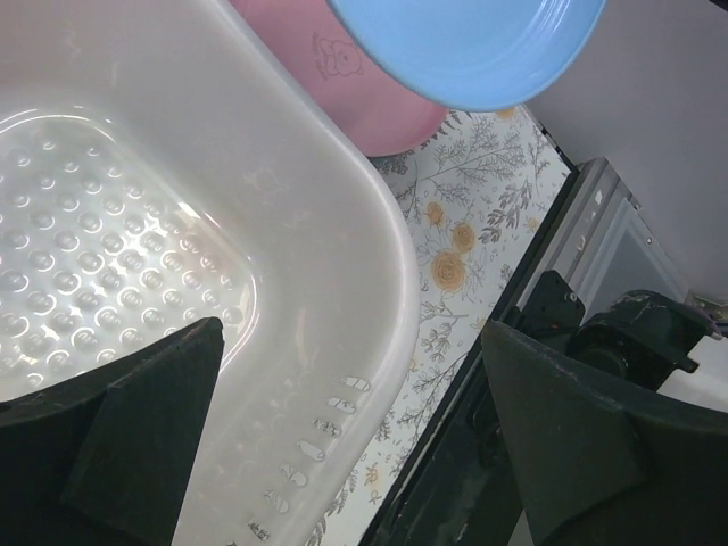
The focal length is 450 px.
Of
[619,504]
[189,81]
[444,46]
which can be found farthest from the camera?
[189,81]

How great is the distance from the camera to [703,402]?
305 mm

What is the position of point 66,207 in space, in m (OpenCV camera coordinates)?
(-0.182, -0.044, 0.279)

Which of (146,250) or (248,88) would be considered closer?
(248,88)

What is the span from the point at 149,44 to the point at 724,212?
62.8 cm

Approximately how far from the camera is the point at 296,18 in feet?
1.149

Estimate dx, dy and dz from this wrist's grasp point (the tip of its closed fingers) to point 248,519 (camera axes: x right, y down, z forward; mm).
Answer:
(-42, 81, 31)

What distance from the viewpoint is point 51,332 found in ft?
0.873

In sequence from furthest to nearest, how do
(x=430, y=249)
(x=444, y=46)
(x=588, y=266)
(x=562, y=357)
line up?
1. (x=588, y=266)
2. (x=430, y=249)
3. (x=444, y=46)
4. (x=562, y=357)

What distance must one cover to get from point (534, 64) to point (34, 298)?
312 mm

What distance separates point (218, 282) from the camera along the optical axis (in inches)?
12.42

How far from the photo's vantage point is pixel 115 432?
8.5 centimetres

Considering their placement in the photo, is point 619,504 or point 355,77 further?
point 355,77

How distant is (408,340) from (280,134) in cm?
12.1

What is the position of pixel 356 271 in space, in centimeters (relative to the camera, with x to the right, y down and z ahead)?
(0.1, -0.3, 23.6)

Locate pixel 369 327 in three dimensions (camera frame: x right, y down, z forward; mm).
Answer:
(7, 25, 221)

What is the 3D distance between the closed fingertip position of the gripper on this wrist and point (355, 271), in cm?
9.0

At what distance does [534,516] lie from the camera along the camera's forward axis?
108 millimetres

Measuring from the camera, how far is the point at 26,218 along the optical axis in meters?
0.268

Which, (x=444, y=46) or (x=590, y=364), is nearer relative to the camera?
(x=444, y=46)

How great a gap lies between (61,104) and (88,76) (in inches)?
1.33

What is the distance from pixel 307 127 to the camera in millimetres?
216

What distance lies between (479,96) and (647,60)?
37.1 centimetres

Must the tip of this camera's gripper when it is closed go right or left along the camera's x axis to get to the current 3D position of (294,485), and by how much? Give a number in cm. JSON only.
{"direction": "left", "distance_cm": 2.4}

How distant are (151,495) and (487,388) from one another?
0.366 meters

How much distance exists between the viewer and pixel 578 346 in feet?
1.203

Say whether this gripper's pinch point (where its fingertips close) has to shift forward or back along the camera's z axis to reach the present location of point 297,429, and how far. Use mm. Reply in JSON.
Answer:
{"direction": "forward", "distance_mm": 59}
